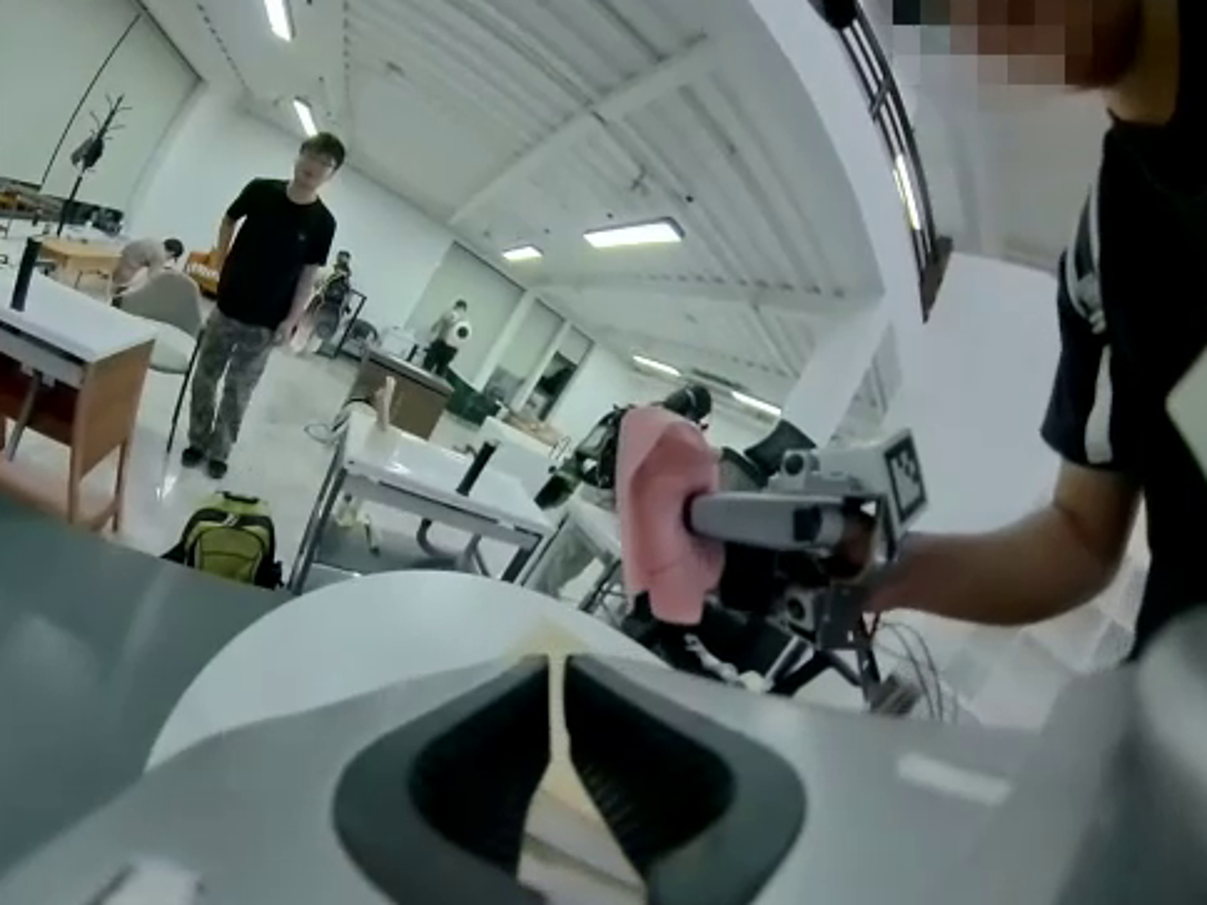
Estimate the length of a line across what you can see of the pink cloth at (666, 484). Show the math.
Physical span ≈ 12.6 cm
Opposite edges: (662, 408), (675, 625)
Span in the image = √((675 - 662)² + (625 - 408)²) = 217 px
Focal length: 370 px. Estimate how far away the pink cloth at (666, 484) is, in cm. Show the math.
Depth = focal length × physical span / span in the image = 370 × 12.6 / 217 = 21.5 cm
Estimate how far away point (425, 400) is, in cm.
321.6
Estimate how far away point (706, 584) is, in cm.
21.1
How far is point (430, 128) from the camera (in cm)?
293.6
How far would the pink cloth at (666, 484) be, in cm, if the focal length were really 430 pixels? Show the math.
Depth = focal length × physical span / span in the image = 430 × 12.6 / 217 = 25.0 cm
